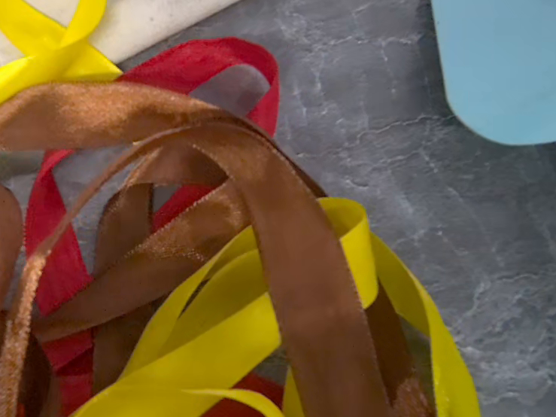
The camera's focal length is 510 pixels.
Which of point 107,324 and point 22,339 is at the greater distance from the camera?
A) point 107,324
B) point 22,339
A

What's the camera depth reading for point 8,311?
A) 103.8 cm
B) 51.4 cm
C) 12.6 cm
D) 25.4 cm
C

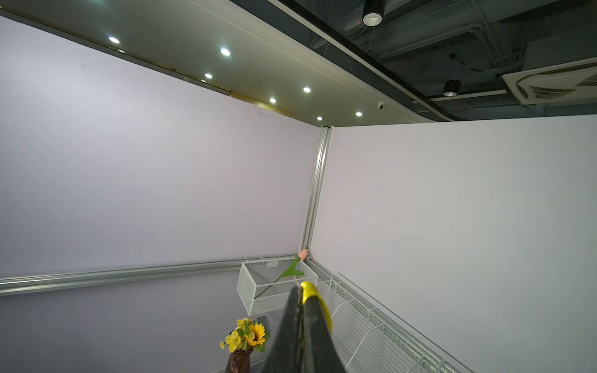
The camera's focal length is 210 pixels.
Which of point 381,186 and point 482,248 is at the greater distance from the camera?
A) point 482,248
B) point 381,186
B

What's the camera depth reading for point 373,18?
A) 792.1 cm
B) 380.5 cm
C) 182.7 cm
C

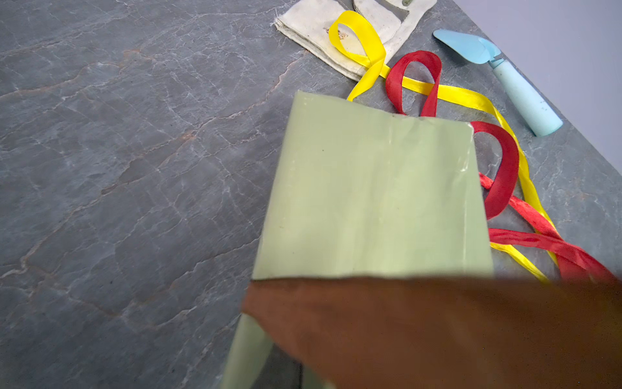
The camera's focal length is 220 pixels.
Which of point 411,82 and point 470,138 is at the greater distance from the camera?
A) point 470,138
B) point 411,82
B

What's the camera depth reading for point 453,228?
A) 21.1 cm
B) 11.7 cm
B

